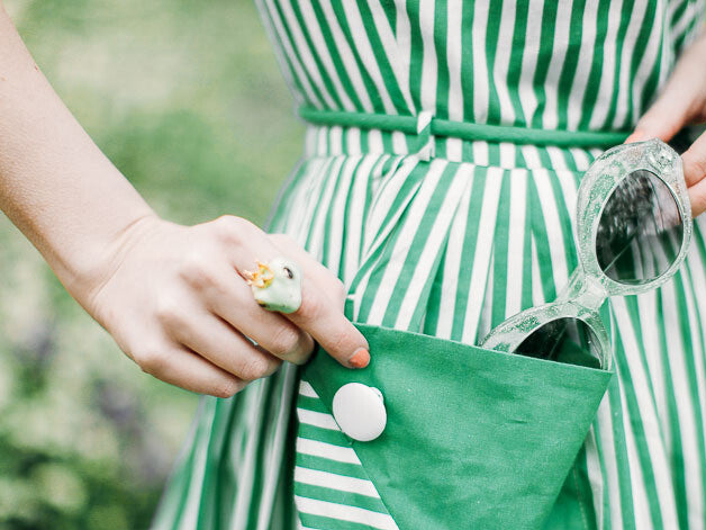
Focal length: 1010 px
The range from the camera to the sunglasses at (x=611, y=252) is 47 centimeters.
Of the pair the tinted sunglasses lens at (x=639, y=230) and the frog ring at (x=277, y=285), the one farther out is the tinted sunglasses lens.
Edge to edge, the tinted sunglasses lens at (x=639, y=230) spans 5 centimeters.
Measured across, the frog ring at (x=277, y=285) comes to 2 centimeters.
